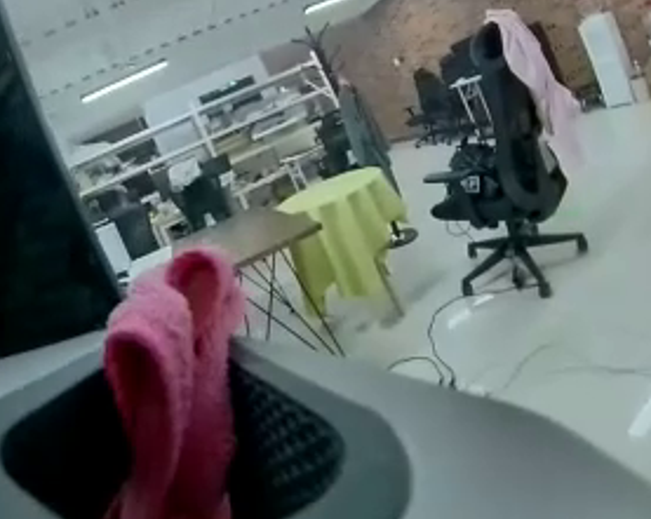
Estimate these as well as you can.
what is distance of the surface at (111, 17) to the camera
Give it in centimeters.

approx. 231.6 centimeters

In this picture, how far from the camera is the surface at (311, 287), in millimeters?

approx. 1917 millimeters

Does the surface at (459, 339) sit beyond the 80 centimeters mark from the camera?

yes

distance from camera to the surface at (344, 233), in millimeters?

approx. 1794 millimeters

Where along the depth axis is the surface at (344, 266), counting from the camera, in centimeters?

approx. 185.4 centimeters

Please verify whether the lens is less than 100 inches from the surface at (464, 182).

yes

